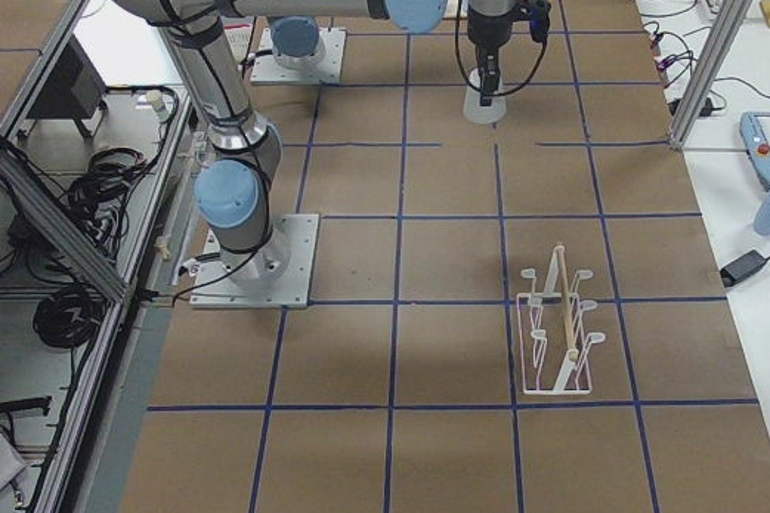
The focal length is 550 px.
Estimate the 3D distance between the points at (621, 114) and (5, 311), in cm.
216.4
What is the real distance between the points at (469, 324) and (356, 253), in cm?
31.8
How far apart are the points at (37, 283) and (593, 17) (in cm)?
212.7
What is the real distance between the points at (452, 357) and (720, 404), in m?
0.529
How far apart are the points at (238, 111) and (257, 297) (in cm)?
37.5
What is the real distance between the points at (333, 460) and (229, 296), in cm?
43.9
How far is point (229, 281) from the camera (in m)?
1.189
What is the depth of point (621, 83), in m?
1.542
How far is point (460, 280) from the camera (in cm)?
121.2
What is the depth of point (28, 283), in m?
1.990
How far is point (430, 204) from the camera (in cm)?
131.9
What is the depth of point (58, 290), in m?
1.953
